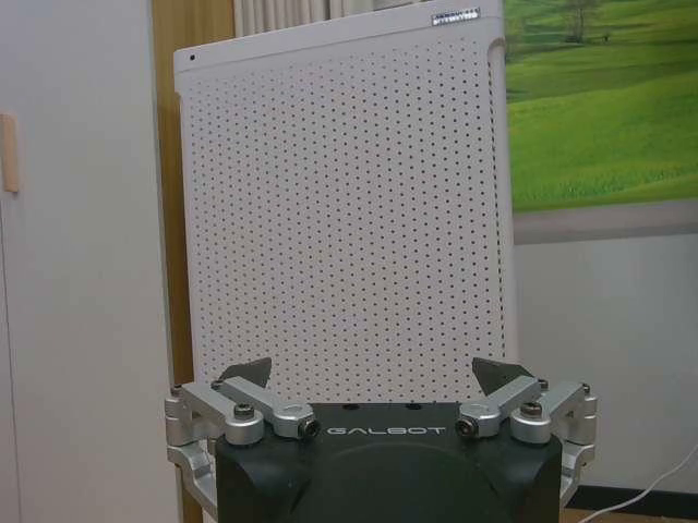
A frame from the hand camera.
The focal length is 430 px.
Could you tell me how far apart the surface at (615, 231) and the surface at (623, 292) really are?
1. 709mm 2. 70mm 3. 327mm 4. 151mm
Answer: 4.
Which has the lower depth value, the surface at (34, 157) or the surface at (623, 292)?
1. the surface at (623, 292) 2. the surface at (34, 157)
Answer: 2.
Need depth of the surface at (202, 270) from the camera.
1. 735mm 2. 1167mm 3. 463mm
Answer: 1.
